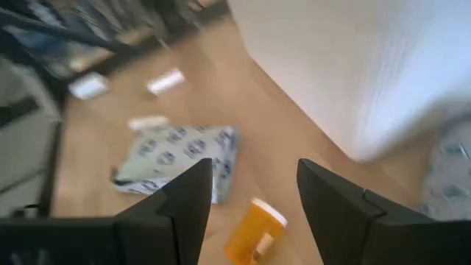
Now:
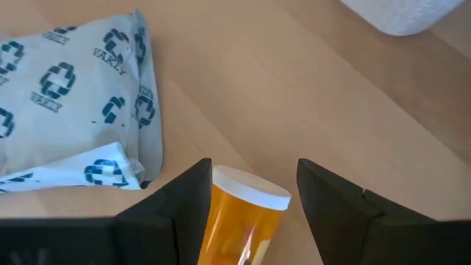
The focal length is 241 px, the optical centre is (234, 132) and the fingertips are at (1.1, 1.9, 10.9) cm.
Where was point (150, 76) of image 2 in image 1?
[233, 156]
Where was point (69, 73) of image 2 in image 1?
[202, 145]
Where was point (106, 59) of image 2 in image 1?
[218, 143]
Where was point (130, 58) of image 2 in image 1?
[227, 145]
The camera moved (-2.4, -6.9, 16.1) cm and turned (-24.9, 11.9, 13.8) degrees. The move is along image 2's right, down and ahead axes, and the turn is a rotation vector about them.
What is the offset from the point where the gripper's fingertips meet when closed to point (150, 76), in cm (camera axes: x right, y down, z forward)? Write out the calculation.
In image 1: (233, 156)
Lens distortion: small
Corrected for the turn = (233, 156) rotated by (24.9, -11.9, -13.8) degrees = (173, 54)
Parallax in x = 173 - 150 = 23 px
Pixels from centre = 173 - 234 = -61 px
Depth = (focal length * move right - pixels from centre * move ahead) / parallax = (241 * (-2.4) - (-61) * 16.1) / 23 = (-578.4 - (-982.1)) / 23 = 403.7 / 23 = 17.6 cm
Right of the camera = (x - centre x) * depth / focal length = (150 - 234) * 17.6 / 241 = -6.1 cm
Down from the camera = (y - centre y) * depth / focal length = (76 - 132) * 17.6 / 241 = -4.1 cm
Offset = (right, down, depth) - fingertips = (-6.1, -4.1, 17.6) - (1.1, 1.9, 10.9) = (-7.2, -6.0, 6.7) cm
Would the fingertips close on that exact spot? no
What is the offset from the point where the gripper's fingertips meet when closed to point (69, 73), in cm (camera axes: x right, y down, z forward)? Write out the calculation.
In image 1: (202, 145)
Lens distortion: small
Corrected for the turn = (202, 145) rotated by (24.9, -11.9, -13.8) degrees = (135, 49)
Parallax in x = 135 - 69 = 66 px
Pixels from centre = 135 - 234 = -99 px
Depth = (focal length * move right - pixels from centre * move ahead) / parallax = (241 * (-2.4) - (-99) * 16.1) / 66 = (-578.4 - (-1593.9)) / 66 = 1015.5 / 66 = 15.4 cm
Right of the camera = (x - centre x) * depth / focal length = (69 - 234) * 15.4 / 241 = -10.5 cm
Down from the camera = (y - centre y) * depth / focal length = (73 - 132) * 15.4 / 241 = -3.8 cm
Offset = (right, down, depth) - fingertips = (-10.5, -3.8, 15.4) - (1.1, 1.9, 10.9) = (-11.6, -5.7, 4.5) cm
Would the fingertips close on that exact spot? no
